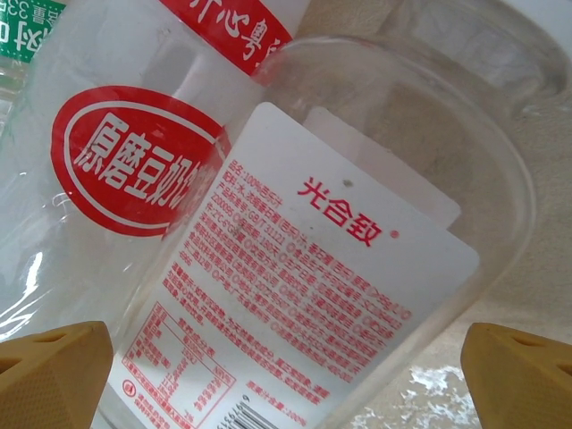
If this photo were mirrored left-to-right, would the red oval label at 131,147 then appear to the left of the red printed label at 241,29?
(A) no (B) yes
(A) no
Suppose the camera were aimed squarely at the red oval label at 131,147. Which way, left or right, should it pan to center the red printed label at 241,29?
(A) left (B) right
(B) right
